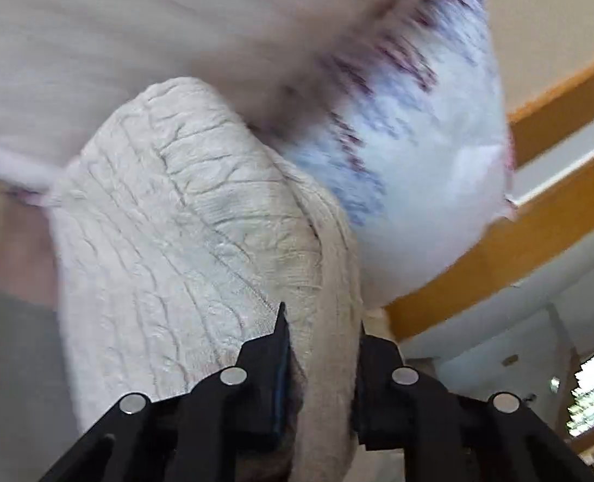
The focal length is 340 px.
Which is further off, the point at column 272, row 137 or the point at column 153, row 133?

the point at column 272, row 137

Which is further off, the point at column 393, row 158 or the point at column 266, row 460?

the point at column 393, row 158

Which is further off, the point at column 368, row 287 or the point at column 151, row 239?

the point at column 368, row 287

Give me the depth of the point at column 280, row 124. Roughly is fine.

253mm

